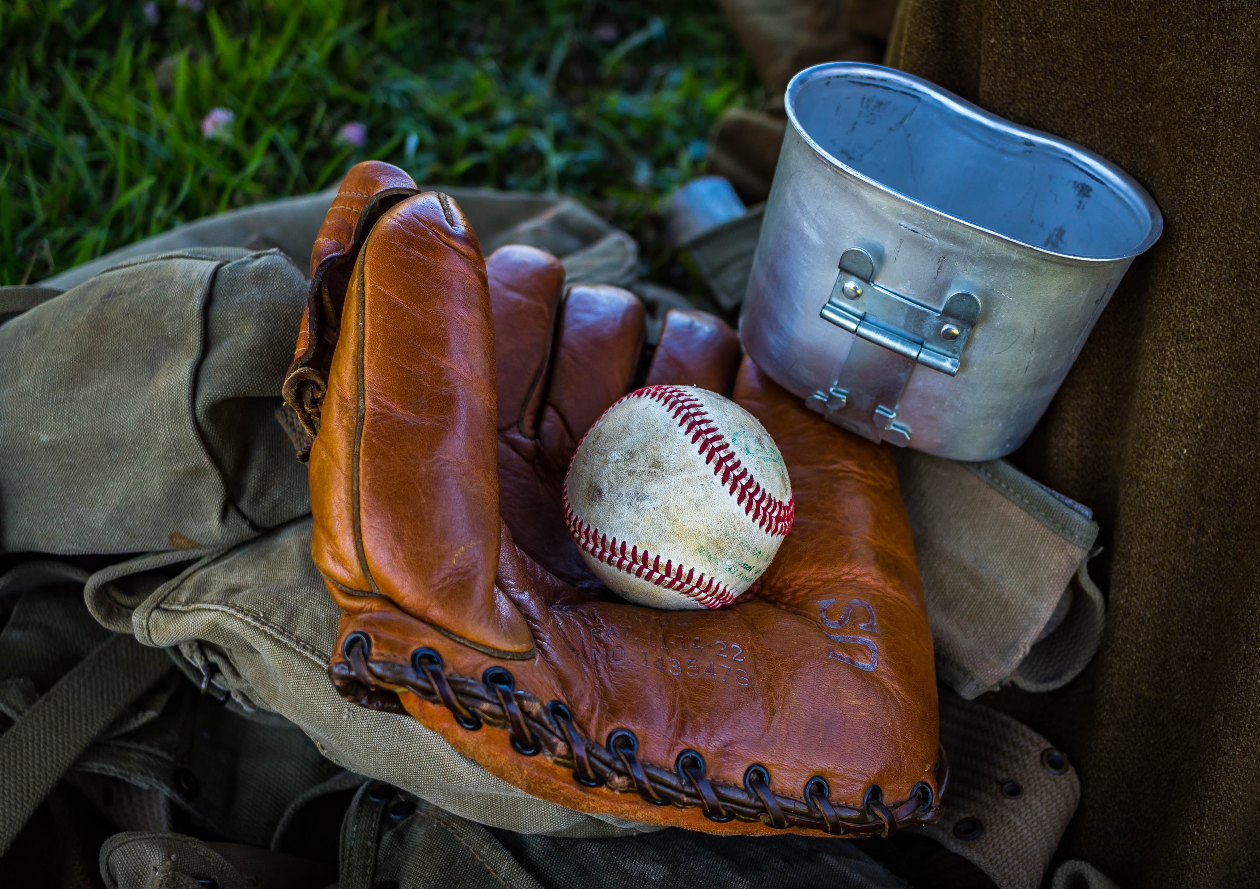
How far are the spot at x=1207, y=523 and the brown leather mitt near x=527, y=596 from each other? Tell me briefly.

About 23.8 cm.

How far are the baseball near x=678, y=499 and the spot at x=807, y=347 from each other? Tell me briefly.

About 10.1 cm.

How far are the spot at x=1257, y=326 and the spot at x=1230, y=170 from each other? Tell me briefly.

About 5.3 cm.

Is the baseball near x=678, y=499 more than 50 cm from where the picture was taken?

no

